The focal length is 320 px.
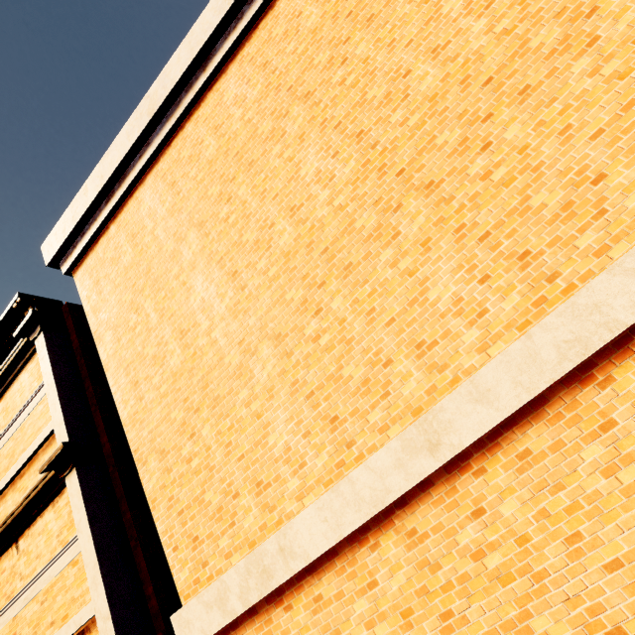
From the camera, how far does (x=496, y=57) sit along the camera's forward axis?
317cm

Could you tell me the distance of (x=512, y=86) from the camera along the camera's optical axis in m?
3.04

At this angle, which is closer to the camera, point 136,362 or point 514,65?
point 514,65

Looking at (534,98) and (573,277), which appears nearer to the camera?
(573,277)

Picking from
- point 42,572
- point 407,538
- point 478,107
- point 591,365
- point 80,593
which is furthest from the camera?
point 42,572

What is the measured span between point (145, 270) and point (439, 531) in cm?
525

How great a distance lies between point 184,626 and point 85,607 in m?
1.81

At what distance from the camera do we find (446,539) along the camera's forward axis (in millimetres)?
2613

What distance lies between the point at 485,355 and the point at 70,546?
621cm

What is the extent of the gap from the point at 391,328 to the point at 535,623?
2.40 meters

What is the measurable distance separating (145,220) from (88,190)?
1.67 m

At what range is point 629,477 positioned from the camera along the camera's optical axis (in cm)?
219

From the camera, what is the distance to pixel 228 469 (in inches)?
146

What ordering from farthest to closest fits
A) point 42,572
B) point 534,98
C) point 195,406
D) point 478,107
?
point 42,572, point 195,406, point 478,107, point 534,98

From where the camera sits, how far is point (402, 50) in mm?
3693

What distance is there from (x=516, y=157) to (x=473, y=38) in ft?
4.97

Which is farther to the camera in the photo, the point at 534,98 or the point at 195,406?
the point at 195,406

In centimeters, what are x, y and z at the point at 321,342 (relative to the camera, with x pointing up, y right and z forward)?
(-28, 5, 347)

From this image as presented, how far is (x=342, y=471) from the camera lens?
10.2ft

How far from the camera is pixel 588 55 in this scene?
110 inches

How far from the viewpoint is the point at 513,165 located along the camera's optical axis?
2910 millimetres

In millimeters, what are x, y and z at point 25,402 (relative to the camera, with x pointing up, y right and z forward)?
(-1626, -5601, 6086)

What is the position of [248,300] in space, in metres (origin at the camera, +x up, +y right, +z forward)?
(0.22, -0.88, 4.06)
